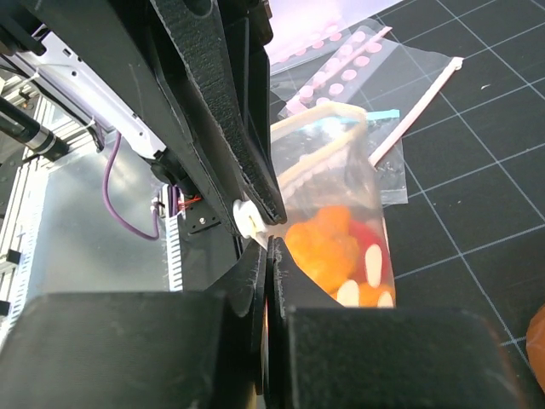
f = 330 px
whats closer to the camera the pink-dotted bag at pixel (341, 72) or pixel (163, 74)
A) pixel (163, 74)
B) the pink-dotted bag at pixel (341, 72)
Answer: A
What distance is pixel (503, 187) from the camera at?
A) 442 mm
B) 1951 mm
C) 929 mm
Answer: A
Say how far the pink-dotted bag at pixel (341, 72) is from pixel (244, 222).
A) 300 mm
B) 600 mm
Answer: B
